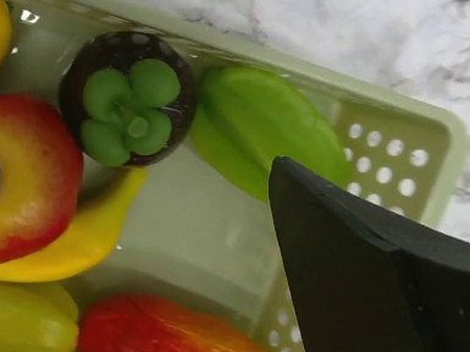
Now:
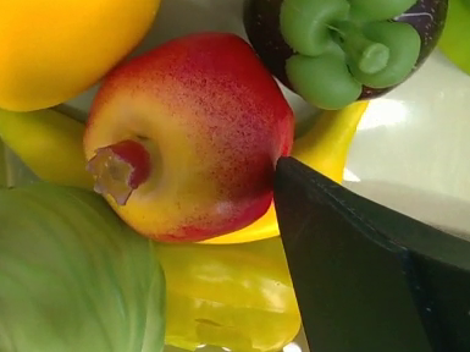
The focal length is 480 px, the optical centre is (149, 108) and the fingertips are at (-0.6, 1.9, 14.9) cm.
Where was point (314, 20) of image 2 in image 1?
[106, 95]
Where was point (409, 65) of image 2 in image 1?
[162, 140]
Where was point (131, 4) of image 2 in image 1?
out of view
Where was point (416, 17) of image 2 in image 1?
[172, 112]
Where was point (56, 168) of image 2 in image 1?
out of view
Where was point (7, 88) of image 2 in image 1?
out of view
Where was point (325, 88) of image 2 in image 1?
[105, 148]
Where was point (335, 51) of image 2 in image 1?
[115, 121]
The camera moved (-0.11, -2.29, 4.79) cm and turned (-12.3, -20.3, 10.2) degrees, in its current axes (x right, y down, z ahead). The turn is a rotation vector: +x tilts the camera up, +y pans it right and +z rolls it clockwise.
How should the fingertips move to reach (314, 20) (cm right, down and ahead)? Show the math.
Same point in image 1: (106, 95)
Lens distortion: small
Without the rotation = (106, 95) rotated by (12.3, 20.3, -10.2) degrees = (269, -20)
Disparity in x = 269 - 314 = -45 px
Pixels from centre = 269 - 149 = 120 px
Depth = (focal length · move right - pixels from centre · move ahead) / disparity = (480 · (-0.11) - 120 · 4.79) / (-45) = (-52.8 - 574.8) / (-45) = -627.6 / (-45) = 13.9 cm
Right of the camera = (x - centre x) · depth / focal length = (314 - 149) · 13.9 / 480 = 4.8 cm
Down from the camera = (y - centre y) · depth / focal length = (20 - 108) · 13.9 / 480 = -2.5 cm
Offset = (right, down, depth) - fingertips = (4.8, -2.5, 13.9) - (-0.6, 1.9, 14.9) = (5.4, -4.4, -1.0) cm
Would closing now pinch that exact spot? no
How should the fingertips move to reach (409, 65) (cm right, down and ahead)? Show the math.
Same point in image 1: (162, 140)
Lens distortion: small
Without the rotation = (162, 140) rotated by (12.3, 20.3, -10.2) degrees = (339, 15)
Disparity in x = 339 - 409 = -70 px
Pixels from centre = 339 - 149 = 190 px
Depth = (focal length · move right - pixels from centre · move ahead) / disparity = (480 · (-0.11) - 190 · 4.79) / (-70) = (-52.8 - 910.1) / (-70) = -962.9 / (-70) = 13.8 cm
Right of the camera = (x - centre x) · depth / focal length = (409 - 149) · 13.8 / 480 = 7.5 cm
Down from the camera = (y - centre y) · depth / focal length = (65 - 108) · 13.8 / 480 = -1.2 cm
Offset = (right, down, depth) - fingertips = (7.5, -1.2, 13.8) - (-0.6, 1.9, 14.9) = (8.1, -3.1, -1.1) cm
Would closing now pinch that exact spot? no
